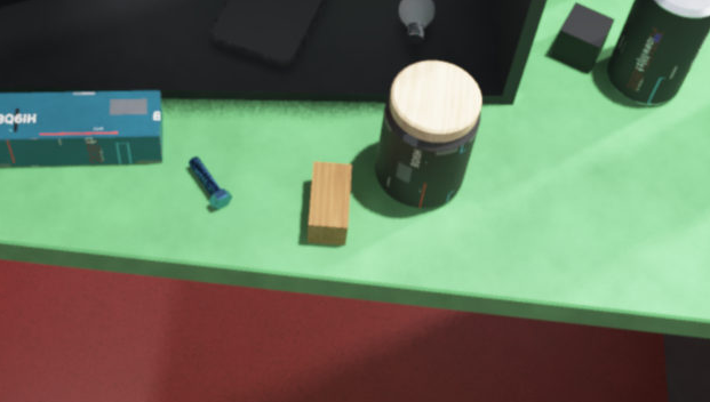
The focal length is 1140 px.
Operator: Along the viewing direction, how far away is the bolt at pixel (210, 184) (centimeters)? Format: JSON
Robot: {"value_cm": 88.5}
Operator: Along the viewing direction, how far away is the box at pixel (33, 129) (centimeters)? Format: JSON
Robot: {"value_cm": 86.7}
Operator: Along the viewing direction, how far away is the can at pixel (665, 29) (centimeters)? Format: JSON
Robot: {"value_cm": 89.2}
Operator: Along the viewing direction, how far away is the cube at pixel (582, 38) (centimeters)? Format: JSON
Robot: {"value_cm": 96.1}
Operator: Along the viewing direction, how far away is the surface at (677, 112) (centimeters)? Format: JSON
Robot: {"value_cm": 97.4}
